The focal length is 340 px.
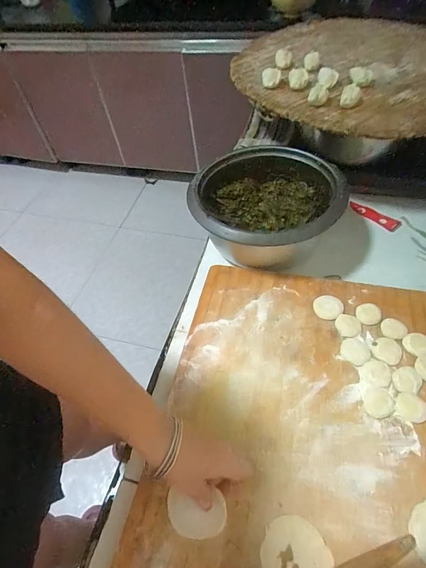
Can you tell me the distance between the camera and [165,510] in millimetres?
385

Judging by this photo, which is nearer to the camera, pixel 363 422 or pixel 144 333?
pixel 363 422

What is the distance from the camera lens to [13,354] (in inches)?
12.37

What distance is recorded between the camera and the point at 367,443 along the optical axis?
15.94 inches

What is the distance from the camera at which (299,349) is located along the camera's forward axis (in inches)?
19.13

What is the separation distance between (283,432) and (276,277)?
0.790ft

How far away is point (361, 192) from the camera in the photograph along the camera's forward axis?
0.694 metres

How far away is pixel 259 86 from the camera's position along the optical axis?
0.632 metres

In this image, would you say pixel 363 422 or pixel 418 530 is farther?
pixel 363 422

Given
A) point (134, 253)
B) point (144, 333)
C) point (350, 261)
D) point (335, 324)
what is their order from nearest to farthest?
1. point (335, 324)
2. point (350, 261)
3. point (144, 333)
4. point (134, 253)

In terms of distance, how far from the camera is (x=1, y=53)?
1.618 m

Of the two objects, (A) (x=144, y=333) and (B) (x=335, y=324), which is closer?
(B) (x=335, y=324)

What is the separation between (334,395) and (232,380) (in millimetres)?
132

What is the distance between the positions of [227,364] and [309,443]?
0.141 m

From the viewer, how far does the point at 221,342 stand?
502 mm

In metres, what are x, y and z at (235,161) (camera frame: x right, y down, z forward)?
(0.042, -0.230, 0.643)

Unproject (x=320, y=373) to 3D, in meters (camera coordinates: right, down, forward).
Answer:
(0.144, 0.119, 0.460)

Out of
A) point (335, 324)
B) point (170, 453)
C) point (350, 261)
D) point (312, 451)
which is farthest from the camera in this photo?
point (350, 261)

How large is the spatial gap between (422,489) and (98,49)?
5.773 feet

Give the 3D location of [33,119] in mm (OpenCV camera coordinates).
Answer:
(-972, -893, 1863)

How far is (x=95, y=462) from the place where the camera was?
3.550ft

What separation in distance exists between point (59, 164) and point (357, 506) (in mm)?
2240

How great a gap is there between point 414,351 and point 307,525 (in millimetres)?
253
